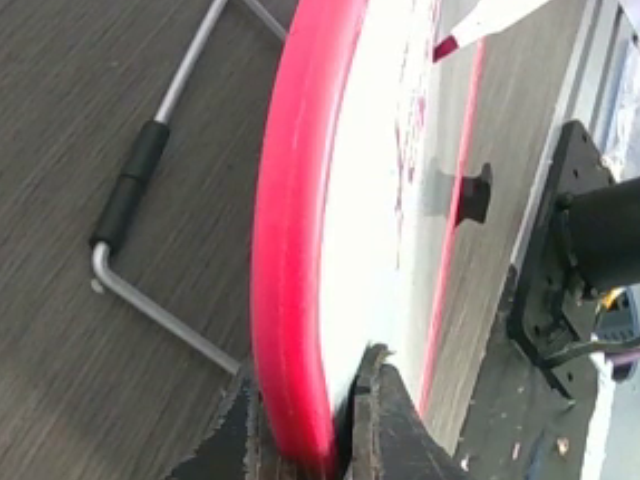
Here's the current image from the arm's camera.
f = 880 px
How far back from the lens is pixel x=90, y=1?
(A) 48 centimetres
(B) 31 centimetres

B

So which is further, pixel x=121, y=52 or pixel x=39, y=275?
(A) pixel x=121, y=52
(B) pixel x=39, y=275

A

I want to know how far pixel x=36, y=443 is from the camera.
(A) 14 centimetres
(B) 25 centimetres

B

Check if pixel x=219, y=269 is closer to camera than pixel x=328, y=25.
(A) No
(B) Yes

A

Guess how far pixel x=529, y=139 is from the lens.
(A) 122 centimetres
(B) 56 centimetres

B

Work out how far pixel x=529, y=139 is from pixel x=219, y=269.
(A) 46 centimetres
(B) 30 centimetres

B

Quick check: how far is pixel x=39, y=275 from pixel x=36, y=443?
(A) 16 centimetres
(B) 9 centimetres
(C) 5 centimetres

C

